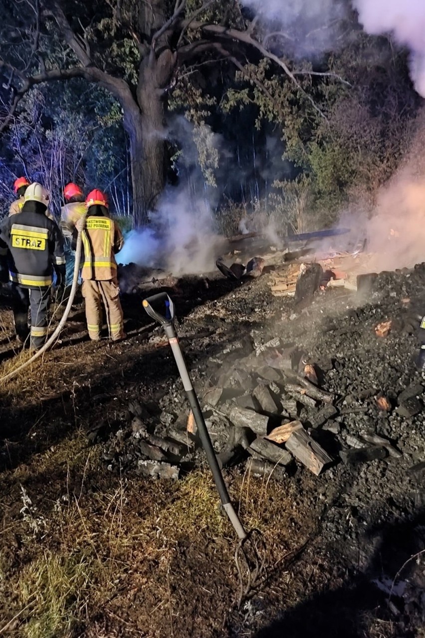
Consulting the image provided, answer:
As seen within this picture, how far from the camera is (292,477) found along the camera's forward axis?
3.40 meters

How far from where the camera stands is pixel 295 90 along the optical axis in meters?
13.5

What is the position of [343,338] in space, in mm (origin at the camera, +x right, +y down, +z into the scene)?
(1631, 239, 5336)

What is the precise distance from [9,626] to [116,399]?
230 centimetres

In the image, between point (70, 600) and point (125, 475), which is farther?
point (125, 475)

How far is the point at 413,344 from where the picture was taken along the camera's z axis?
5055 mm

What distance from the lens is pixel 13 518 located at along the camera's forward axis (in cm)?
300

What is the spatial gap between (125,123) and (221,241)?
4536mm

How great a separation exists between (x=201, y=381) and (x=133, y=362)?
107 cm

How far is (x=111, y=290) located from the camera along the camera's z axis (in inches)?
231

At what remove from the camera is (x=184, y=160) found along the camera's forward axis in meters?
15.6

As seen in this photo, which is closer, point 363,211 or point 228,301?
point 228,301

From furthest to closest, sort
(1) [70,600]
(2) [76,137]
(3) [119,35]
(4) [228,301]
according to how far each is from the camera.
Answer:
(2) [76,137]
(3) [119,35]
(4) [228,301]
(1) [70,600]

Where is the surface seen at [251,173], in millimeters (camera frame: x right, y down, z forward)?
(1688, -6350, 18703)

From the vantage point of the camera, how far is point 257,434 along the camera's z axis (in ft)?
12.5

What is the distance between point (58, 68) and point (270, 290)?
366 inches

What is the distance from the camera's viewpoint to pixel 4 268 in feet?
19.4

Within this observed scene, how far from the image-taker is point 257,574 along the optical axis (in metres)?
2.63

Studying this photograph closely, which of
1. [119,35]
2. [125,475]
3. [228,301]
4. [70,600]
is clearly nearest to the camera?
[70,600]

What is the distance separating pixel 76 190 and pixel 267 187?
1314cm

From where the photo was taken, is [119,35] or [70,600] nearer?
[70,600]

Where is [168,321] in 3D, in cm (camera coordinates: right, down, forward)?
(-26, 2, 257)

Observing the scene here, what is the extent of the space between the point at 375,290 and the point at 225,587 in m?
5.37
